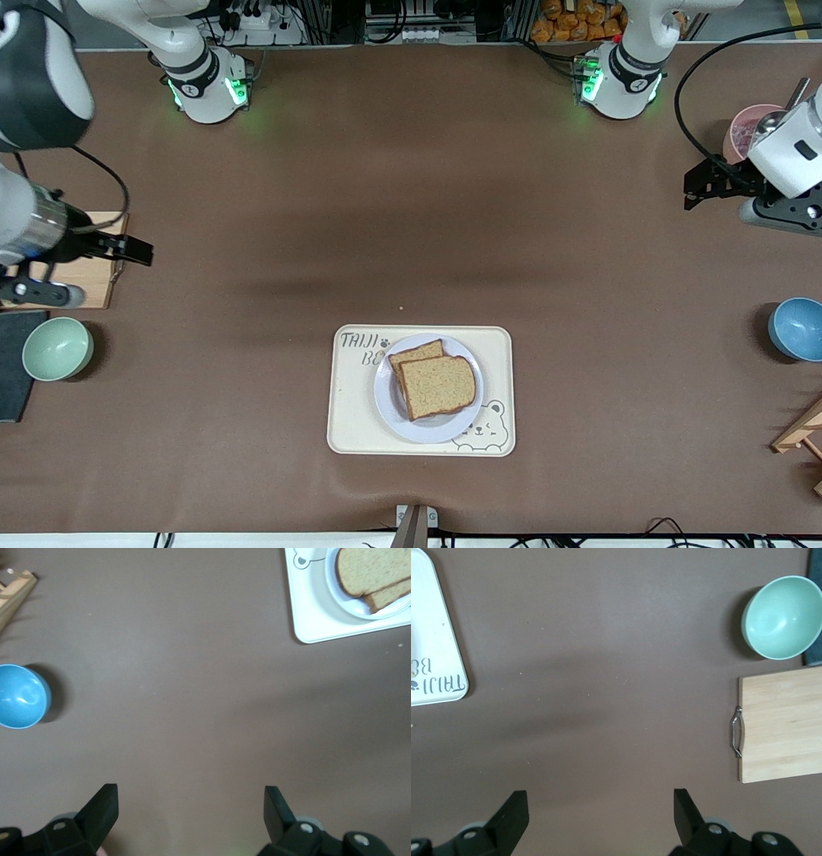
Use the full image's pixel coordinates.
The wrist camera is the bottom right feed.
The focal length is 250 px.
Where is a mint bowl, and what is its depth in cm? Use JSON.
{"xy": [781, 617], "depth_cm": 45.1}
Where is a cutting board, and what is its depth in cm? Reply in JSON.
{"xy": [782, 727], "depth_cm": 51.0}
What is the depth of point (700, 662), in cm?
48.1
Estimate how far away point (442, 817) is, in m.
0.553
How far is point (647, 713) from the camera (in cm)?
50.4
